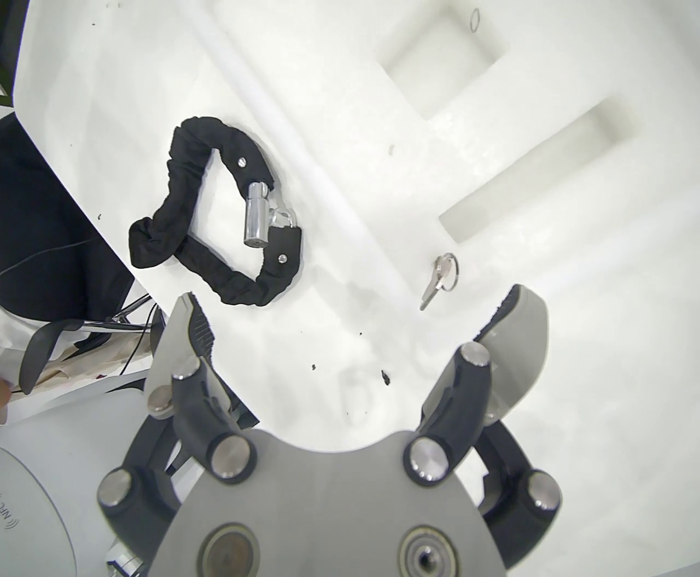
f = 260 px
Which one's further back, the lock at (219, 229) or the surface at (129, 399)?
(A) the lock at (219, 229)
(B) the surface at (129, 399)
(B) the surface at (129, 399)
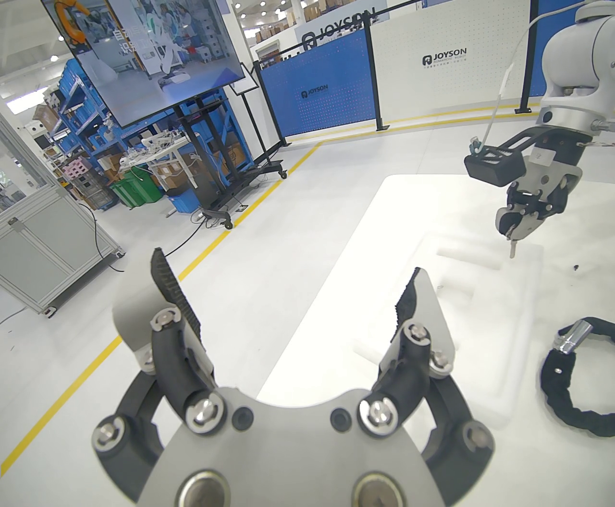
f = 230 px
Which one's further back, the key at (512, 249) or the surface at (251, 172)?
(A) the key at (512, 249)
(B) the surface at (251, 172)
(B) the surface at (251, 172)
